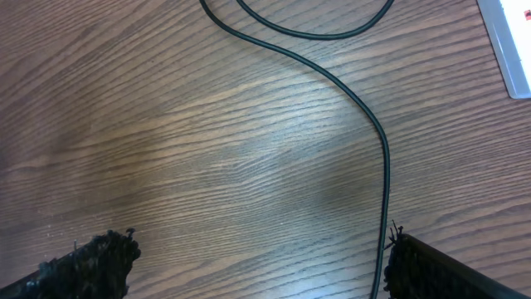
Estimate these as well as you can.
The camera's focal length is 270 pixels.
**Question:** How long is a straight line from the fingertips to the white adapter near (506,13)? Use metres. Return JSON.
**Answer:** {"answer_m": 0.245}

